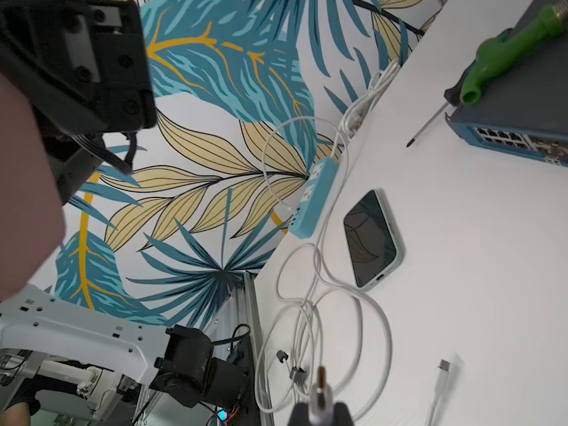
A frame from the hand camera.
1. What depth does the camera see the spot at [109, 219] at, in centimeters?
72.5
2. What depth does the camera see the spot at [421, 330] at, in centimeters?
30.2
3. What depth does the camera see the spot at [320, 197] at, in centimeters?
62.7
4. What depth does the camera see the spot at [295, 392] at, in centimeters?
41.1
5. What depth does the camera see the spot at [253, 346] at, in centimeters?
58.7
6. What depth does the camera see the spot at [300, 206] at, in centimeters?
64.2
